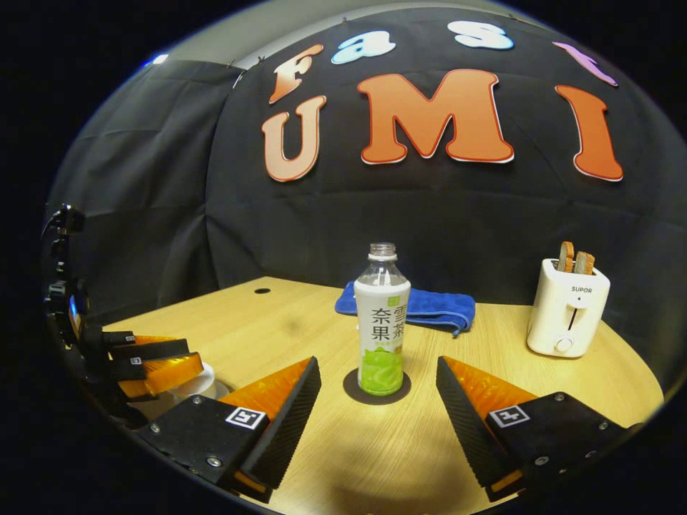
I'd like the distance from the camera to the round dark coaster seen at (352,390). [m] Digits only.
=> 0.252
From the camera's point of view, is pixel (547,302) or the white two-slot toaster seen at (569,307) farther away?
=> pixel (547,302)
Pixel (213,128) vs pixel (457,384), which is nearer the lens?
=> pixel (457,384)
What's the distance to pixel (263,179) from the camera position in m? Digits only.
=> 0.695
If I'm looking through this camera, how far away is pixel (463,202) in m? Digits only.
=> 0.411
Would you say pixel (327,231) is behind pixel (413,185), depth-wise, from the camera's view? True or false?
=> True
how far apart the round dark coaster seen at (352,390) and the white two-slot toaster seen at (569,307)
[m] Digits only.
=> 0.332
